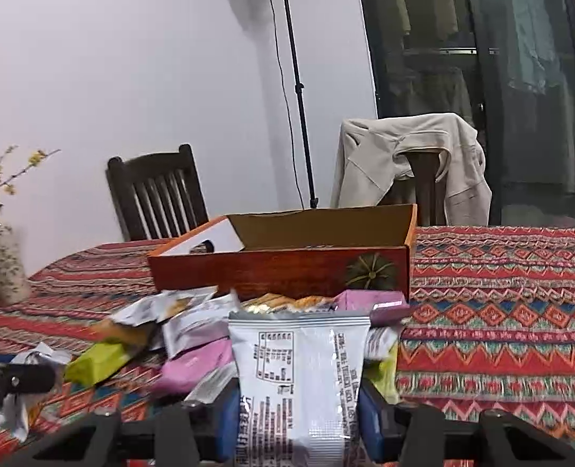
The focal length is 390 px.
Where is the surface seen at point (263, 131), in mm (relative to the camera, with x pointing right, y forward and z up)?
(-130, 2049, 546)

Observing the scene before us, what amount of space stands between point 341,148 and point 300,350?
1335mm

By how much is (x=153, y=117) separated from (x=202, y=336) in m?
1.114

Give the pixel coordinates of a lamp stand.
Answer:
(294, 70)

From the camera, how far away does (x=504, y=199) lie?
209.4cm

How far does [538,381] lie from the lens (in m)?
0.240

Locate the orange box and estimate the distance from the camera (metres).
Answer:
[283,265], 0.429 metres

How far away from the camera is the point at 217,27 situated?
1636 millimetres

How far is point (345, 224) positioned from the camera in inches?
24.60

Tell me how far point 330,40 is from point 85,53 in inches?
50.76

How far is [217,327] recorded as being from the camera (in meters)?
0.339

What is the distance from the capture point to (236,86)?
1796mm

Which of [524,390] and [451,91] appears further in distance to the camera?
[451,91]

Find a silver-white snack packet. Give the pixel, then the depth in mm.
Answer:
(299, 387), 121 mm

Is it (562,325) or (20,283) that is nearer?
(562,325)

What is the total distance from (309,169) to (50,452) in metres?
1.887

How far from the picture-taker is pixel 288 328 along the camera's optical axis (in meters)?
0.133

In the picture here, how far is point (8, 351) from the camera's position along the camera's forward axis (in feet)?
1.387

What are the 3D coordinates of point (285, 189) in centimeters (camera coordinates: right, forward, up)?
(-0.9, 216.4, 24.2)

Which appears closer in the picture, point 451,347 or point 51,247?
point 451,347
